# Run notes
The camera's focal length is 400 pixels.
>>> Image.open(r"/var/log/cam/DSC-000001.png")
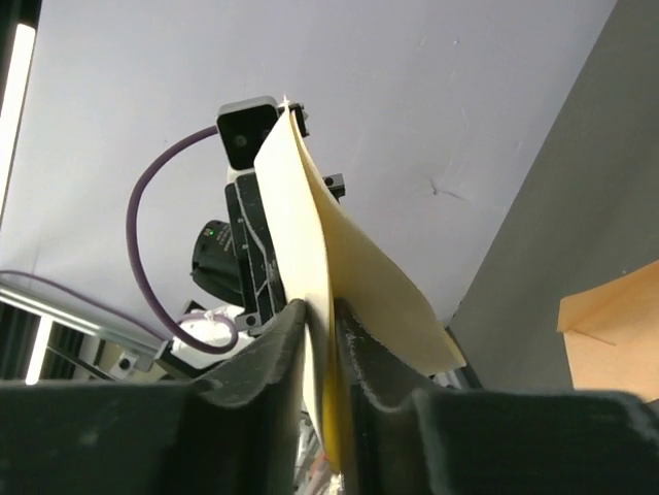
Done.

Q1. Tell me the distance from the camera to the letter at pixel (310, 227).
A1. Estimated at 13.9 centimeters.

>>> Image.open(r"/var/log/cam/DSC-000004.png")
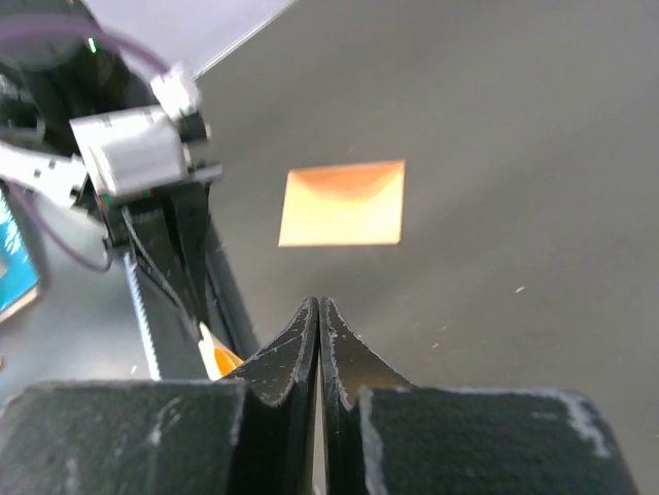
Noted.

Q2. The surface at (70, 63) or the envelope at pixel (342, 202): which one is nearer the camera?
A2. The surface at (70, 63) sits closer.

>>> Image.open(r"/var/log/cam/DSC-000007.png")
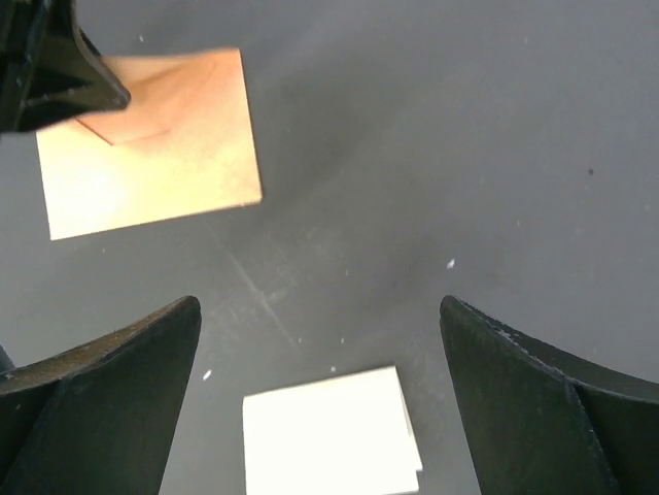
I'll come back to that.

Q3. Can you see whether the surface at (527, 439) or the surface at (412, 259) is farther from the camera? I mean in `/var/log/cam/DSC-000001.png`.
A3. Farther: the surface at (412, 259)

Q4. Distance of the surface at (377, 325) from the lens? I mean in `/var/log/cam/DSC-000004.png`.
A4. About 47.1 centimeters.

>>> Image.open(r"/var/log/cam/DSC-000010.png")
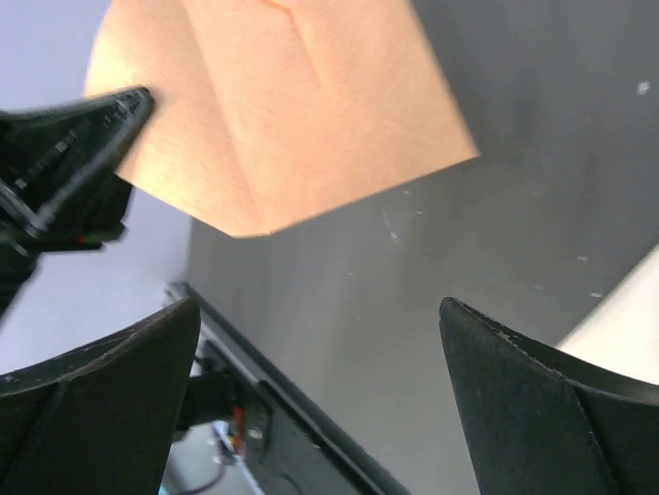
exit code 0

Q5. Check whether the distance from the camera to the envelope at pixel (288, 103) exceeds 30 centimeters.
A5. No.

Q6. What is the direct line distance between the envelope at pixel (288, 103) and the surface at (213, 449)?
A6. roughly 56.1 centimeters

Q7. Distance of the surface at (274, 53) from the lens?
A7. Roughly 20.4 centimeters.

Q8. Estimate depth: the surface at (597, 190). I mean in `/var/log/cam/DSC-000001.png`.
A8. Somewhere near 49.1 centimeters.

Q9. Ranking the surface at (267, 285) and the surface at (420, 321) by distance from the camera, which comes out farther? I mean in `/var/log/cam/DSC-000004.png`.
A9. Farther: the surface at (267, 285)

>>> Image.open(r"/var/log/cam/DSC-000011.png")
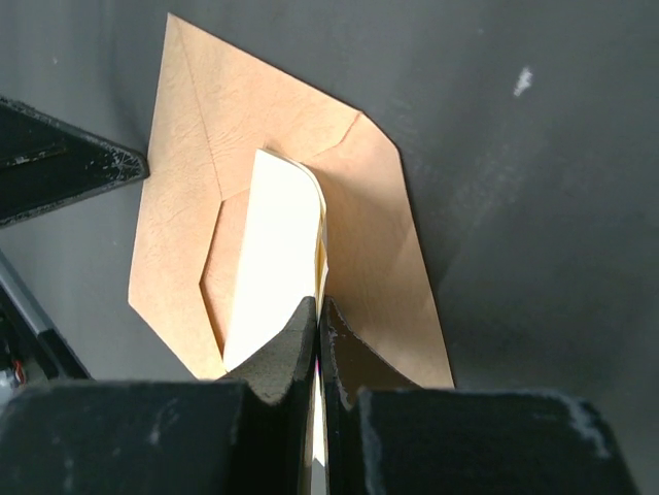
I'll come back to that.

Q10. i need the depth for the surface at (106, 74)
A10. The camera is 21.6 centimeters from the surface at (106, 74).

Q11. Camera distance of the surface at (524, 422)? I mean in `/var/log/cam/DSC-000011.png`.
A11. The depth is 3.2 centimeters.

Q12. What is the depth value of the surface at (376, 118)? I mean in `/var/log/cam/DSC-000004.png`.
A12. Looks like 55.1 centimeters.

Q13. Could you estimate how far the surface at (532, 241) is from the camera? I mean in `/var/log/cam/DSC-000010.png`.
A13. About 24.1 centimeters from the camera.

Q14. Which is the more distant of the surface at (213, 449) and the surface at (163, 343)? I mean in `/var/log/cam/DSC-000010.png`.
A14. I'd go with the surface at (213, 449).

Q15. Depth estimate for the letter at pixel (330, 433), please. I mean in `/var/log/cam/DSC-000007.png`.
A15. It's 25.7 centimeters away.

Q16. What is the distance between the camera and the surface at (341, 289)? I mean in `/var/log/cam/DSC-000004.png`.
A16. 49.9 centimeters or so.

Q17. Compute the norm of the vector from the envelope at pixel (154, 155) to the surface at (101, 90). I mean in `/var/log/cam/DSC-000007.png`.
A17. Looks like 6.0 centimeters.

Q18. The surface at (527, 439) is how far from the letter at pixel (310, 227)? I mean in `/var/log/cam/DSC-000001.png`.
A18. My estimate is 11.2 centimeters.

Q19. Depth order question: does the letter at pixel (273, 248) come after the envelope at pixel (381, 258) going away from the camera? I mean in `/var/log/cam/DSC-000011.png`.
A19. Yes.

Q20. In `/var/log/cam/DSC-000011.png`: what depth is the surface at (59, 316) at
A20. Roughly 34.5 centimeters from the viewpoint.

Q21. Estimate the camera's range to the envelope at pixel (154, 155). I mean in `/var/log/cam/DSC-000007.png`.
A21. Approximately 29.2 centimeters.

